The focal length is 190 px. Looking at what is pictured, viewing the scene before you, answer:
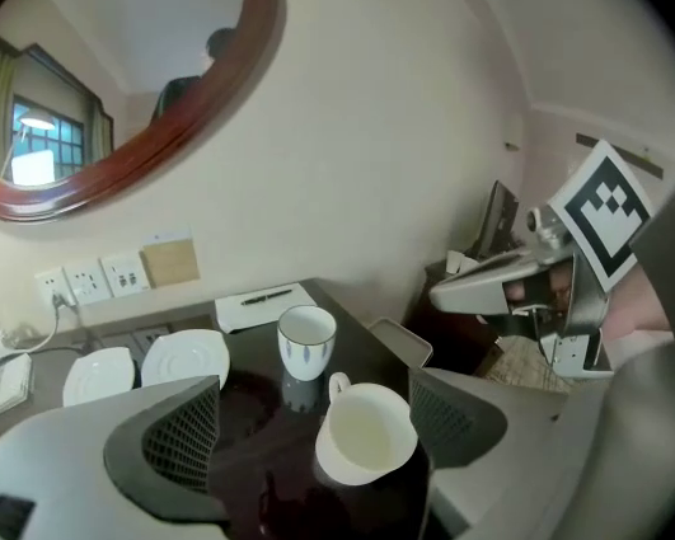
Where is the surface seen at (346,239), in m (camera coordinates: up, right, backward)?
(0.092, 0.027, -0.574)

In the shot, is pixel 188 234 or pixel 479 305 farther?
pixel 188 234

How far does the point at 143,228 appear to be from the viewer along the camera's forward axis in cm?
25.2

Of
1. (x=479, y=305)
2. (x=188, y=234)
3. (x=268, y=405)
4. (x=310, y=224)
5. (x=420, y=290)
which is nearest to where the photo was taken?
(x=479, y=305)

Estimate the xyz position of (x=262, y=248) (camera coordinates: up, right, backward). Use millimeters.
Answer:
(52, -175, -427)

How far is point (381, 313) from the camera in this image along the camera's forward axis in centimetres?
90.0

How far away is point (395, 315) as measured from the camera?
3.332 feet

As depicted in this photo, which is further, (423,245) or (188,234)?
(423,245)

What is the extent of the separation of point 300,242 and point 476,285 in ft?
1.37

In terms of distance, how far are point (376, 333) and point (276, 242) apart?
477mm

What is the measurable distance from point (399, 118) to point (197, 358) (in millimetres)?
786

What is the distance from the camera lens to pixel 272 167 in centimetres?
36.8

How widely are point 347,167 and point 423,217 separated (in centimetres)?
46.5

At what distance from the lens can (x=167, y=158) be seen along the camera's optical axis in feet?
0.74

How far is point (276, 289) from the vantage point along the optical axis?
0.46 metres

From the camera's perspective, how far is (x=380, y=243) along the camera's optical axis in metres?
0.68

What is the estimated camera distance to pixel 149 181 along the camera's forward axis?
0.23 meters

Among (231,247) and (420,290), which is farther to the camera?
(420,290)

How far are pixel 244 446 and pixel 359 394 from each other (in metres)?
0.15

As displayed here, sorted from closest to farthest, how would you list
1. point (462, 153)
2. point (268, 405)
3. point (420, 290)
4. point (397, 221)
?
1. point (268, 405)
2. point (397, 221)
3. point (462, 153)
4. point (420, 290)

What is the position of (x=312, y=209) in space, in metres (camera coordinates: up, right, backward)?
(0.154, -0.062, -0.465)

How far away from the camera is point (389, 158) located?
0.54 m

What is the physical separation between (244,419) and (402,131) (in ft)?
2.59
